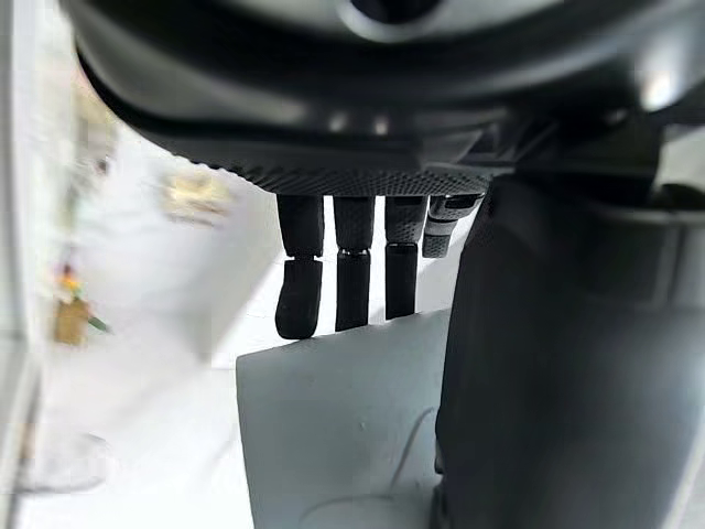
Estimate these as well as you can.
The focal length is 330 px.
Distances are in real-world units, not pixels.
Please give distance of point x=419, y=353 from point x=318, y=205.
63 millimeters

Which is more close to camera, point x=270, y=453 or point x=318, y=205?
Point x=270, y=453

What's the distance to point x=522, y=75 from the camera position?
43 millimeters

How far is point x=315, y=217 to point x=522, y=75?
88 millimeters

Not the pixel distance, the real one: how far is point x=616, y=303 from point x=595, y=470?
26 millimeters

